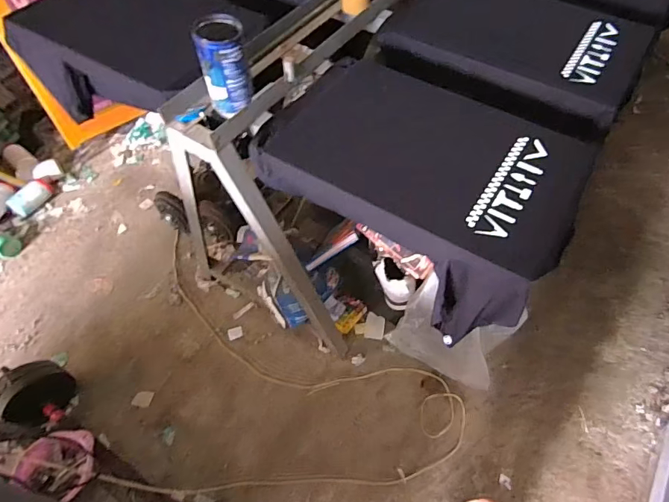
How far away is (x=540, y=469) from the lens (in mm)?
1461

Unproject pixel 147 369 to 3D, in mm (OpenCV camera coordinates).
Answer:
(-724, 468, 1761)

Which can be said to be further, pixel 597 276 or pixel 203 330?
pixel 597 276

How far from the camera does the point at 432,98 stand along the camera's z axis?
3.404 ft

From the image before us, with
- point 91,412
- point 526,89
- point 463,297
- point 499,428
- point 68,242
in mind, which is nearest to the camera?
point 463,297

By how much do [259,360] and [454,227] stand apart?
116.7 cm

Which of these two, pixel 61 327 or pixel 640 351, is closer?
pixel 640 351

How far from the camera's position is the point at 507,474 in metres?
1.440

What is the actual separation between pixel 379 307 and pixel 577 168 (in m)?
1.024

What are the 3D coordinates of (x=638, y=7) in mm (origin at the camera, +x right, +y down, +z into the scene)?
(1028, -821, 1420)

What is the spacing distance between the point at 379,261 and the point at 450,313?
35.4 cm

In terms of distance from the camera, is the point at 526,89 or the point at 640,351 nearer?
the point at 526,89

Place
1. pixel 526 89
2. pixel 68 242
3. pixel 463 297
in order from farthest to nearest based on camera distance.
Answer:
pixel 68 242
pixel 526 89
pixel 463 297

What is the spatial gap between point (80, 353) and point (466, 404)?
1.541 m

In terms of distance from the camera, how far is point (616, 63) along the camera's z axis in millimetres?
1076

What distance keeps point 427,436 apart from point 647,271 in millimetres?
1333

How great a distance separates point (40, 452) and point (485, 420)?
4.769ft

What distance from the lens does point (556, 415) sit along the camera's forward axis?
1528mm

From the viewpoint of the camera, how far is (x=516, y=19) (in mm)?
1248

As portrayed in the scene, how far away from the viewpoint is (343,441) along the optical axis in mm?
1556

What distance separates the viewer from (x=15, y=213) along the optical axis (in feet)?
7.503

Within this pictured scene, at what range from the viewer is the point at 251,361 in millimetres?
1767

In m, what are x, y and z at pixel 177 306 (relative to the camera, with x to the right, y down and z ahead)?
(-0.648, 0.235, 1.878)
